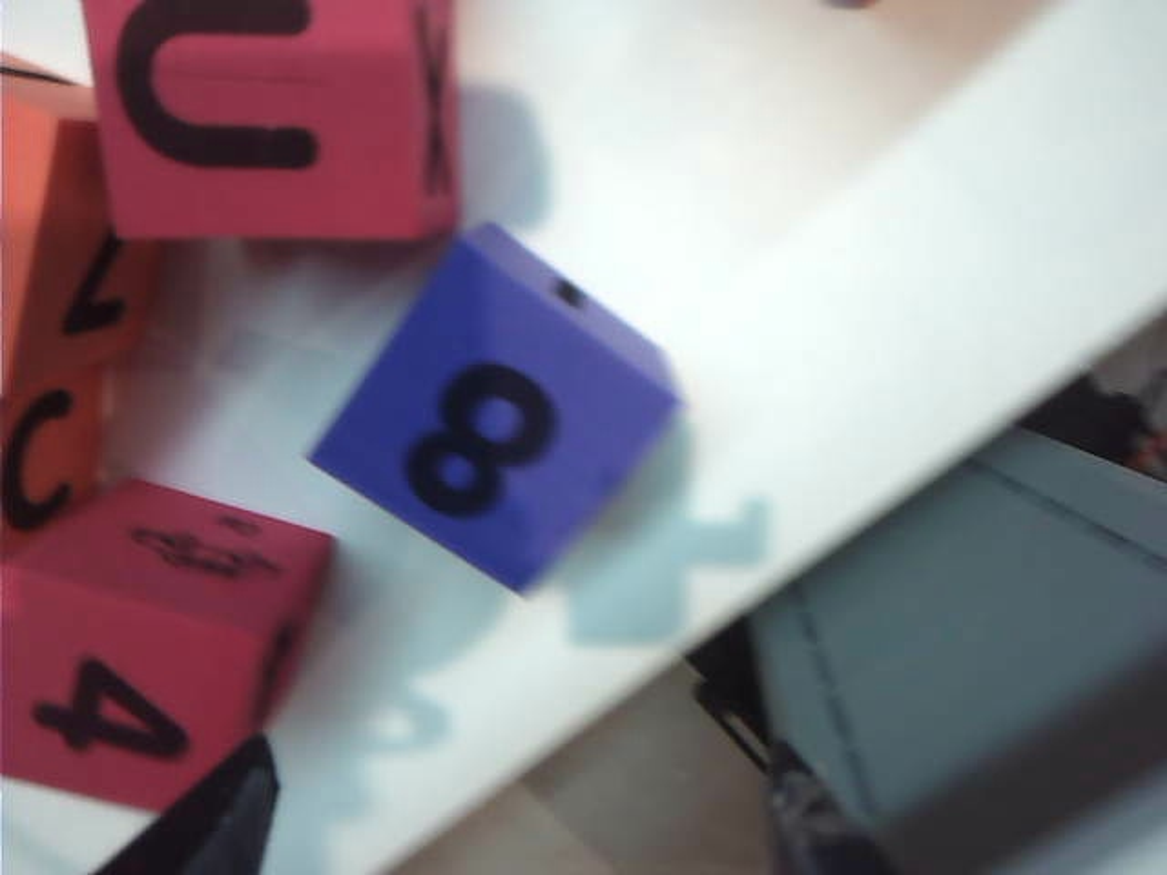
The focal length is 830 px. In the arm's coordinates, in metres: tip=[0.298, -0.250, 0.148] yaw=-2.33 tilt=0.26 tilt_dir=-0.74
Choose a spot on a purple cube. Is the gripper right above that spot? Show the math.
Purple cube: at (495, 405)
Where the gripper would land: (553, 556)
Offset right in the picture ≈ -0.011 m
Offset up in the picture ≈ 0.029 m
Picture right, in the arm's axes = (cos(yaw), sin(yaw)) = (cos(-2.33), sin(-2.33)) = (-0.688, -0.725)
Picture up, in the arm's axes = (-sin(yaw), cos(yaw)) = (0.725, -0.688)
Move = offset right × picture right + offset up × picture up = -0.011 × (-0.688, -0.725) + 0.029 × (0.725, -0.688) = (0.029, -0.012) m
New position = tip + move = (0.298, -0.250) + (0.029, -0.012) = (0.327, -0.262) m
Distance to move = √(0.029² + (-0.012)²) = 0.031 m
Lined up (within 0.02 m)? 0.031 ≥ 0.02, so no
